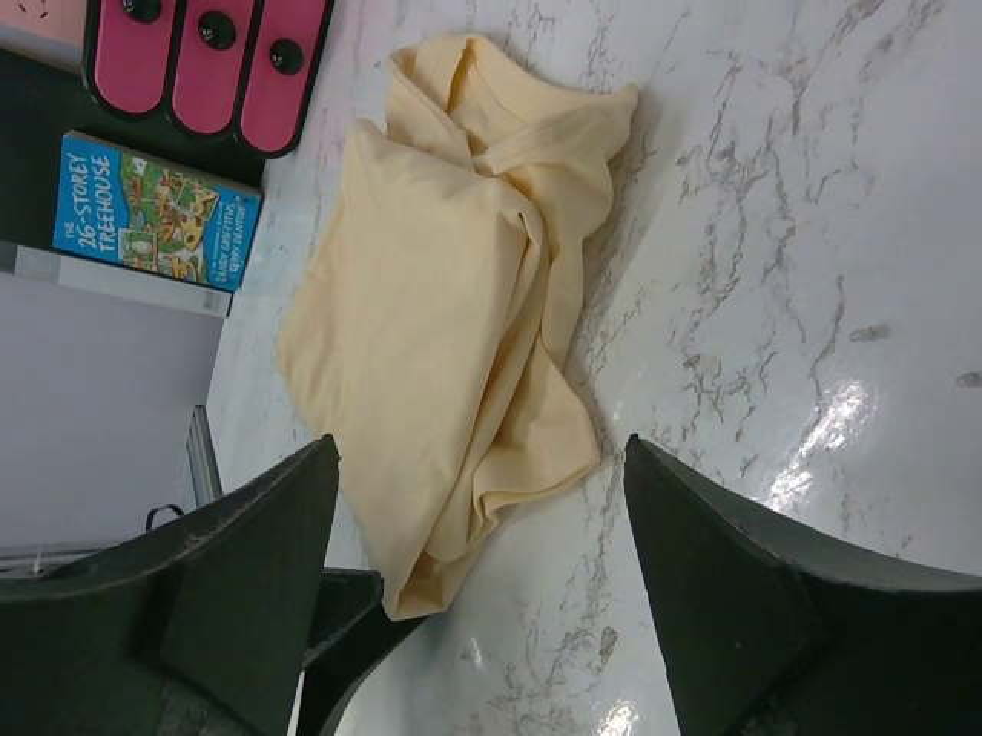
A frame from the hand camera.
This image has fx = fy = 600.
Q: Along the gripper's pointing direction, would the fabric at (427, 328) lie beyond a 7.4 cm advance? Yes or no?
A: Yes.
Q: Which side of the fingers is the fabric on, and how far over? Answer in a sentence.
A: The side-to-side move that centers the gripper on the fabric is 2.7 cm left.
